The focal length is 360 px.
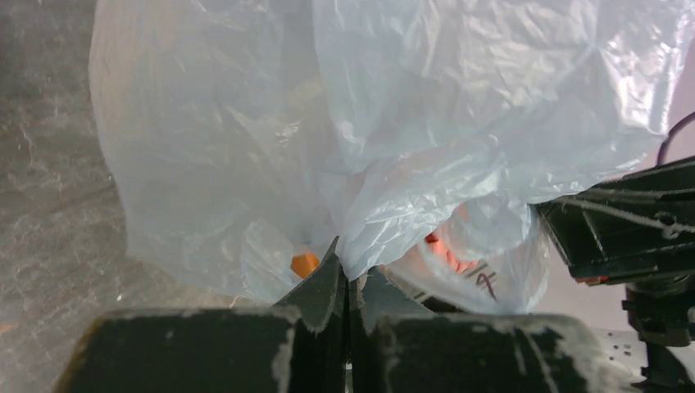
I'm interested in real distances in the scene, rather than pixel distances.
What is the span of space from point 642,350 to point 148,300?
652 millimetres

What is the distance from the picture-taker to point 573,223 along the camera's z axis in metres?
0.23

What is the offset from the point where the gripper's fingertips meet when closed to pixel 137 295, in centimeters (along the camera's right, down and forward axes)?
(-23.4, 8.9, 23.5)

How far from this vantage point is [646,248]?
0.744ft

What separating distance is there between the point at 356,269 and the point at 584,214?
0.19 m

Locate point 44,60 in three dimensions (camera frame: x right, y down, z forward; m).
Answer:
(-0.328, -0.147, 0.373)

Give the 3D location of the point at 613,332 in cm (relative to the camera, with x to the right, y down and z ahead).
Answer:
(39.4, 20.5, 53.0)

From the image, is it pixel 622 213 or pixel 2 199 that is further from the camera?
pixel 2 199

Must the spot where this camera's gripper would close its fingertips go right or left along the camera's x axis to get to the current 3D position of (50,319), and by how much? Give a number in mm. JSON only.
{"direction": "left", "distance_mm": 288}

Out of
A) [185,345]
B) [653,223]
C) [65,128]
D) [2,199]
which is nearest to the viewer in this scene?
[185,345]

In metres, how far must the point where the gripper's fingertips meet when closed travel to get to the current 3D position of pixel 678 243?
0.22

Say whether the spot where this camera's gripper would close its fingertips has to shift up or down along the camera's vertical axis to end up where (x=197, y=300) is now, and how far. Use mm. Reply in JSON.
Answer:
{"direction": "down", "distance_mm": 104}

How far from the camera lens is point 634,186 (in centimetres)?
22.5

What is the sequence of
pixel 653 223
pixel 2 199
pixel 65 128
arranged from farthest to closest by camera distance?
pixel 65 128 > pixel 2 199 > pixel 653 223

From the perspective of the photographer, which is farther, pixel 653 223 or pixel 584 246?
pixel 584 246

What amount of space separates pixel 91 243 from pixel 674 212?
1.630 feet

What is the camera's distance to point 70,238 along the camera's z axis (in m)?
0.36

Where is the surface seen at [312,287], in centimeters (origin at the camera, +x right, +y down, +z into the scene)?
(-1.0, 2.3, 8.9)

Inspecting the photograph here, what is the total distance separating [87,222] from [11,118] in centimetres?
12.1

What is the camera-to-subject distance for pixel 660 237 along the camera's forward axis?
0.22 metres

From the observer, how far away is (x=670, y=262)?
8.82 inches

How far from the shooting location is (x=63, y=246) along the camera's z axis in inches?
13.87

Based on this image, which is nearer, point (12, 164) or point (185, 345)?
point (185, 345)

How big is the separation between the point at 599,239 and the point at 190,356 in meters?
0.27

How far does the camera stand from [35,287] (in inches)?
13.12

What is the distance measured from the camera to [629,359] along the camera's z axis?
493 mm
